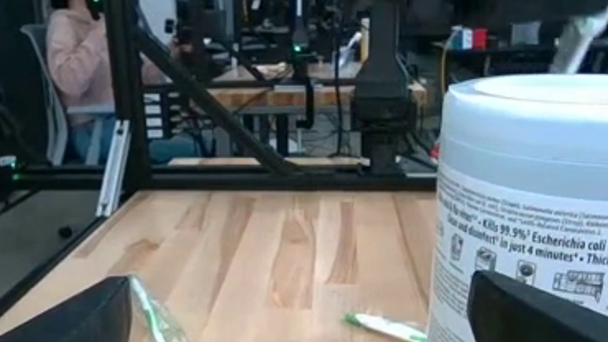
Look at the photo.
| the spot at pixel 432,216 camera range | 67.8 centimeters. |
| camera-to-spot at pixel 94,157 distance | 219.0 centimeters. |
| extra depth of the spot at pixel 28,153 over the spot at pixel 391,71 | 12.5 centimeters. |
| the spot at pixel 432,216 ↔ the spot at pixel 391,71 distance | 19.4 centimeters. |
| lens-to-spot at pixel 61,189 distance | 83.3 centimeters. |
| viewer distance to the spot at pixel 571,249 | 15.6 centimeters. |
| distance from camera to the spot at pixel 362,337 | 42.3 centimeters. |
| line length the spot at pixel 94,157 to the spot at pixel 28,153 | 141.6 centimeters. |
